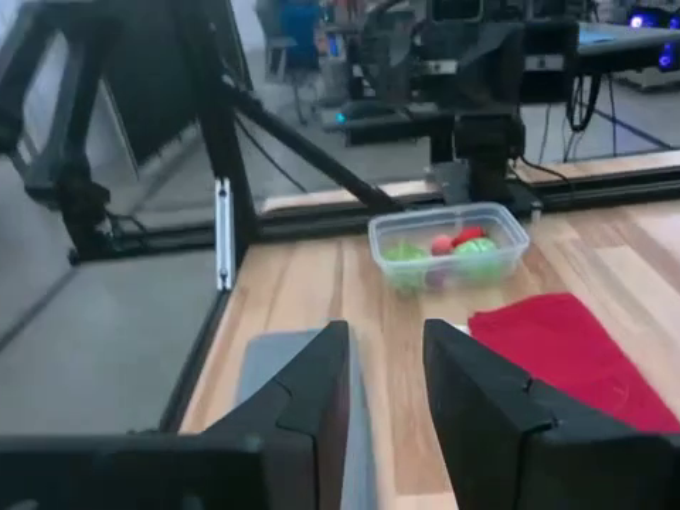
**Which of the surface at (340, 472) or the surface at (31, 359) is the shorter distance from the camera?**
The surface at (340, 472)

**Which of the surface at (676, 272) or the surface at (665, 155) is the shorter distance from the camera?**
The surface at (676, 272)

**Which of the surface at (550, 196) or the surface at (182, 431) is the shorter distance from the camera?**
The surface at (182, 431)

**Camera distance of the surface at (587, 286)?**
49.9 cm

